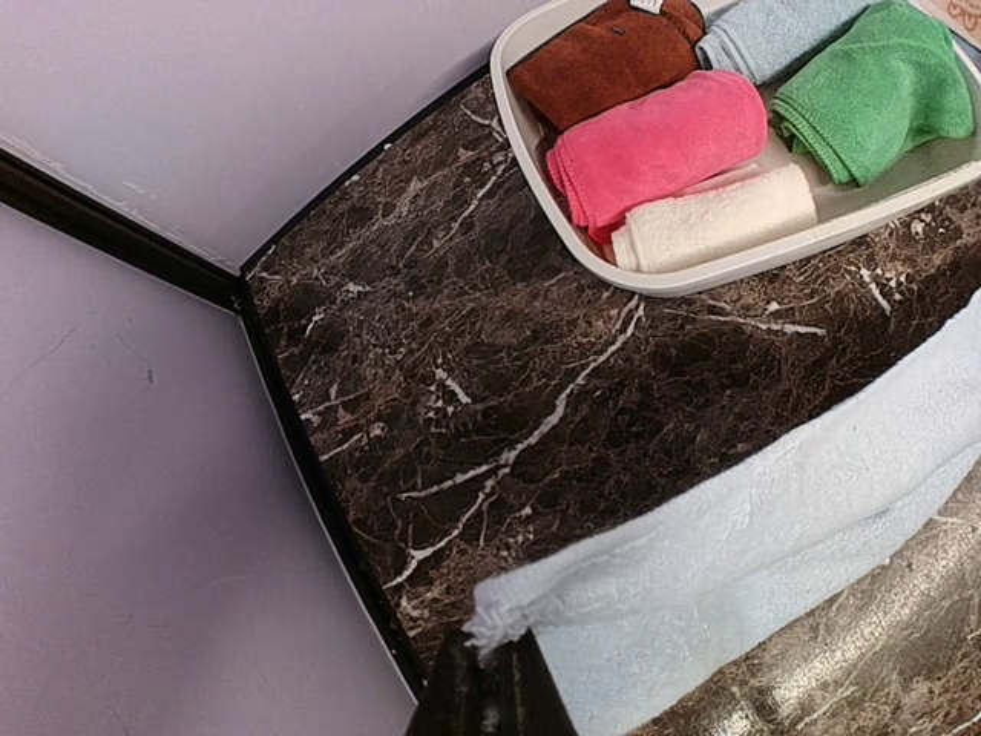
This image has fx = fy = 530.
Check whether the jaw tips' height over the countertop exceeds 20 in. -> Nope.
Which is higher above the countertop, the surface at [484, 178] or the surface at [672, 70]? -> The surface at [672, 70].
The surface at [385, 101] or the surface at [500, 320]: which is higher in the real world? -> The surface at [385, 101].
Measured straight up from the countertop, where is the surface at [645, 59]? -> 2.6 in.
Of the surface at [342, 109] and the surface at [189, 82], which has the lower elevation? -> The surface at [342, 109].
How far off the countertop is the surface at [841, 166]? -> 1.4 in.
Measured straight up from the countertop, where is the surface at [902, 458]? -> 1.6 in.
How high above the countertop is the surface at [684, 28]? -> 2.4 in.
